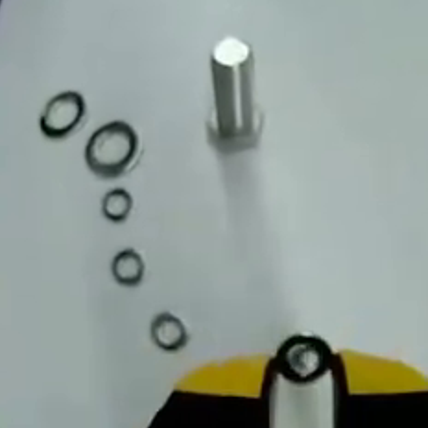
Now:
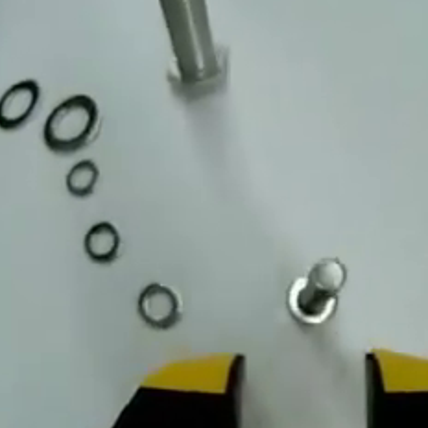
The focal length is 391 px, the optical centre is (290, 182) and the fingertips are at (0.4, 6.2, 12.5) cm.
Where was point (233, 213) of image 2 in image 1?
[248, 265]
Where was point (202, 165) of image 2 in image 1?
[228, 214]
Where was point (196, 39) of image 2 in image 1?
[239, 106]
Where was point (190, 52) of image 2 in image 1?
[232, 114]
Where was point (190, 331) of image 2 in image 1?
[195, 357]
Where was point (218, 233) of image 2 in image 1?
[232, 280]
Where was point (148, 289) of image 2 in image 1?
[161, 317]
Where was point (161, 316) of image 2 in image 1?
[171, 341]
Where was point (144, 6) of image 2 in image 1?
[194, 49]
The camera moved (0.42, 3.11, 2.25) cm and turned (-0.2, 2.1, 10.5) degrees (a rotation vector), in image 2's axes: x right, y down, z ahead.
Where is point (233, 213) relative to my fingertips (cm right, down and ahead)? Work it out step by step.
In image 1: (248, 265)
Lens distortion: small
With the camera's turn undone = (248, 265) rotated by (0.2, -2.1, -10.5) degrees = (249, 271)
Parallax in y = 271 - 213 = 58 px
Pixels from centre = 271 - 182 = 89 px
Depth = (focal length · move down - pixels from centre · move ahead) / parallax = (391 · 3.11 - 89 · 2.25) / 58 = (1216.01 - 200.25) / 58 = 1015.76 / 58 = 17.5 cm
Right of the camera = (x - centre x) · depth / focal length = (233 - 290) · 17.5 / 391 = -2.6 cm
Down from the camera = (y - centre y) · depth / focal length = (213 - 182) · 17.5 / 391 = 1.4 cm
From the fingertips = (right, down, depth) - fingertips = (-2.6, 1.4, 17.5) - (0.4, 6.2, 12.5) = (-3.0, -4.8, 5.0) cm
Would closing now pinch that exact spot? no
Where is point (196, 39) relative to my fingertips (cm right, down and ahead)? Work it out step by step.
In image 1: (239, 106)
Lens distortion: too large to triangulate
Depth ≈ 16.6 cm
Right of the camera ≈ -4.3 cm
Down from the camera ≈ -6.5 cm
From the fingertips = (right, down, depth) - fingertips = (-4.3, -6.5, 16.6) - (0.4, 6.2, 12.5) = (-4.7, -12.7, 4.1) cm
Would closing now pinch that exact spot? no
